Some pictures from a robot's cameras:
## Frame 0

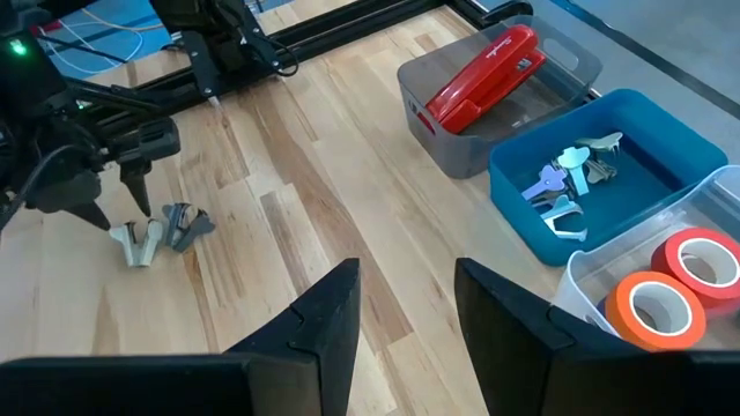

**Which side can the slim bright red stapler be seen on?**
right

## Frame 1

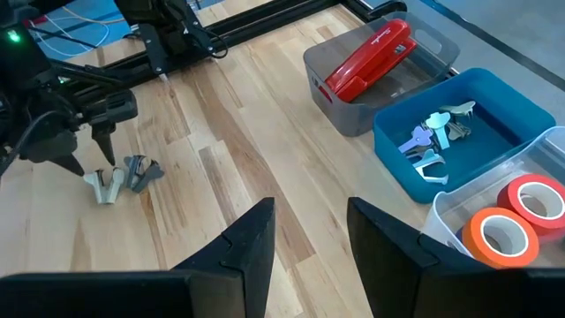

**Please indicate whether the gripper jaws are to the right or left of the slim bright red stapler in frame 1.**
left

